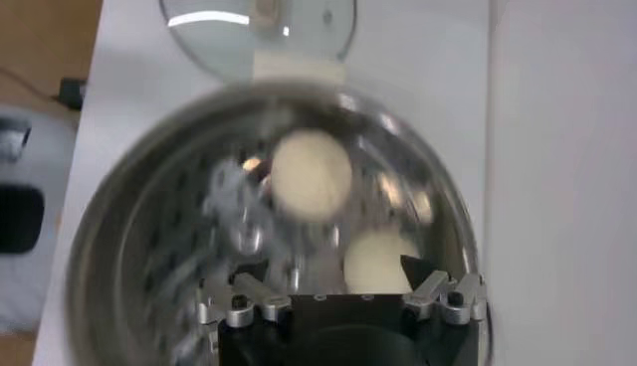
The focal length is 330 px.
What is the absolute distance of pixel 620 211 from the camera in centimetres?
36.4

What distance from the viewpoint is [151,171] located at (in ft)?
0.837

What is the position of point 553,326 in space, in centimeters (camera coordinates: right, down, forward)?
(31.1, 18.4, 43.3)

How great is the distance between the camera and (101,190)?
209 mm

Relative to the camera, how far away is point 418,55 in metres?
0.521

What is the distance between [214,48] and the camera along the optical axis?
0.455 m

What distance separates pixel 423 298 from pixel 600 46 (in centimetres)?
43.8

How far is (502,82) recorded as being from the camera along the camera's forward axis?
53.7 cm

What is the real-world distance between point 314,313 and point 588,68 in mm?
468

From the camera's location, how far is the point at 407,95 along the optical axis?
510 millimetres

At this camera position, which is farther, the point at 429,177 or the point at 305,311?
the point at 429,177

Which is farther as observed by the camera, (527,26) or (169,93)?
(527,26)

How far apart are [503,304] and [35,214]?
39.54 inches

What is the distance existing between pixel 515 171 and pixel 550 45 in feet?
0.602

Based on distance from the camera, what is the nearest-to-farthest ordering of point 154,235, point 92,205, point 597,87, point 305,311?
point 305,311, point 92,205, point 154,235, point 597,87

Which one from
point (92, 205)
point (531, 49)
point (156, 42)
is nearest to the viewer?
point (92, 205)

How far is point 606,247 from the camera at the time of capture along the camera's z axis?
0.379 m

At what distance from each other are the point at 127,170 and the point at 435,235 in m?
0.246

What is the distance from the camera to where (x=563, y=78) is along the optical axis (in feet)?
1.427

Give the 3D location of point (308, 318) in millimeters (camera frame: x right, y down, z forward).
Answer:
(-6, 59, 149)

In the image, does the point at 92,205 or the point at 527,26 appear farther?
the point at 527,26

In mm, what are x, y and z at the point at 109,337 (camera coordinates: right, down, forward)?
(-155, 109, 238)

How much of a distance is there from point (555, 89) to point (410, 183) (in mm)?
314
